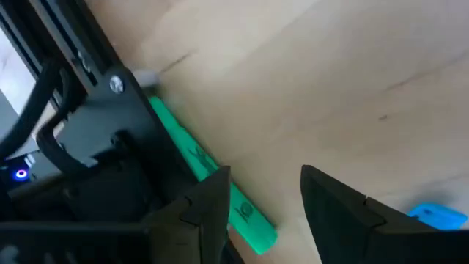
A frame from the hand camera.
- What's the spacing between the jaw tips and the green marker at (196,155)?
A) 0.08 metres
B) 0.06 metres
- B
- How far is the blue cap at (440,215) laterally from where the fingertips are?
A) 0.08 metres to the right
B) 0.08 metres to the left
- A
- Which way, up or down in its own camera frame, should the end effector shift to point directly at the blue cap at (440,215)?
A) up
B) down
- B
